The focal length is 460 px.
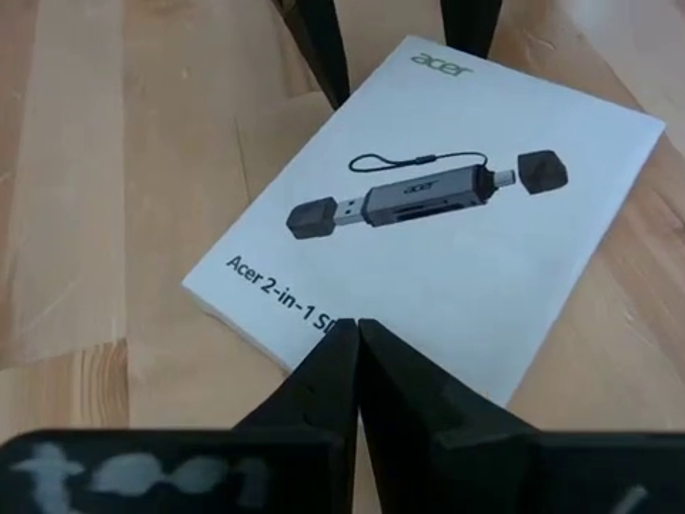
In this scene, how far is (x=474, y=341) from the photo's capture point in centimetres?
11.5

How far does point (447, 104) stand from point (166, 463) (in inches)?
5.69

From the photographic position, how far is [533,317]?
117 millimetres

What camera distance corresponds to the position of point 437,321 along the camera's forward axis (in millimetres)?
118

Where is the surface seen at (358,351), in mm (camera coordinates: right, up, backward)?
(3, -18, -88)

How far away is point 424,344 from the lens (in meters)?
0.12

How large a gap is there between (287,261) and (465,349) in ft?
0.17

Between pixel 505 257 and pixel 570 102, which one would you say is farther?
pixel 570 102

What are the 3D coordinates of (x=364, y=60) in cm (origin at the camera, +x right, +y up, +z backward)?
(0.9, 8.4, -19.9)

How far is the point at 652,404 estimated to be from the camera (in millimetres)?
128

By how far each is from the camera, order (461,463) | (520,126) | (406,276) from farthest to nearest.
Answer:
(520,126) > (406,276) > (461,463)

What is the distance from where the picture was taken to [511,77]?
0.510 ft

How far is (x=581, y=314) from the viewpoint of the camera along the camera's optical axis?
5.53 inches

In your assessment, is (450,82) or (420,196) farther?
(450,82)

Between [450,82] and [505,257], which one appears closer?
[505,257]

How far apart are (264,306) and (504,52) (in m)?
0.15

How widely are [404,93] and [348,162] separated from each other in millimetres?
34

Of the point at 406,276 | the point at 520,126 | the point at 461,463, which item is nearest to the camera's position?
the point at 461,463

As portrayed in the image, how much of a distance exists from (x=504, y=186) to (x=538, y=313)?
39 mm

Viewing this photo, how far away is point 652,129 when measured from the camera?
0.14m

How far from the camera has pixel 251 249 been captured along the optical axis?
5.32 inches

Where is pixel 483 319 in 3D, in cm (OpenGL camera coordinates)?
(3.5, -1.6, -11.8)
